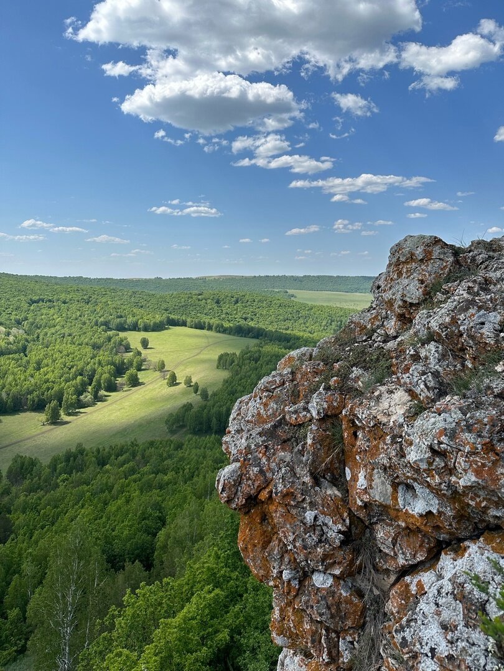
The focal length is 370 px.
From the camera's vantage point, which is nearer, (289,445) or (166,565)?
(289,445)

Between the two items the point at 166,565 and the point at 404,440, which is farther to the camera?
the point at 166,565

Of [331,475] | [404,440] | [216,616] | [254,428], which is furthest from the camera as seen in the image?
[216,616]

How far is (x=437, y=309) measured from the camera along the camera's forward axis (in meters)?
9.71

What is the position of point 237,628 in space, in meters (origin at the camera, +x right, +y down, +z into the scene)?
(-0.75, 15.14, 19.28)

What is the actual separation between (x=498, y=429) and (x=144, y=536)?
43606mm

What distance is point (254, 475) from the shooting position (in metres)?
10.2

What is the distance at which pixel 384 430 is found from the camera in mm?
8055

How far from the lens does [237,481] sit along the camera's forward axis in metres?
10.3

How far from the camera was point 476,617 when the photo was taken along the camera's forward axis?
575 centimetres

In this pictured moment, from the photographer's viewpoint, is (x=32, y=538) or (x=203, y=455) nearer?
(x=32, y=538)

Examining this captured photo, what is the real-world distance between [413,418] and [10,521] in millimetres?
61426

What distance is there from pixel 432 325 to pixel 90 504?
173 feet

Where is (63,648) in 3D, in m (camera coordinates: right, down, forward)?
(-12.03, 19.96, 23.80)

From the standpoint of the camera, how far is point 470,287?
9.72 meters

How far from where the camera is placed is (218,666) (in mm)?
19031

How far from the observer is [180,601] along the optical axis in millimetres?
20312

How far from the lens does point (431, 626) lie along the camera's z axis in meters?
6.27

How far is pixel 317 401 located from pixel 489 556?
4812 millimetres

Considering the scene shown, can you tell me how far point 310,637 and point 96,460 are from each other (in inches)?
2971

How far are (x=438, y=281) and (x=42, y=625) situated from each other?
3316cm

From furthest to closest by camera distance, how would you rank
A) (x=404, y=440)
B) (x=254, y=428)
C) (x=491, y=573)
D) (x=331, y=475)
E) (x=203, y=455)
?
(x=203, y=455) → (x=254, y=428) → (x=331, y=475) → (x=404, y=440) → (x=491, y=573)

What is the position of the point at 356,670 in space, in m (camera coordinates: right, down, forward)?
(2.24, 7.22, 8.03)
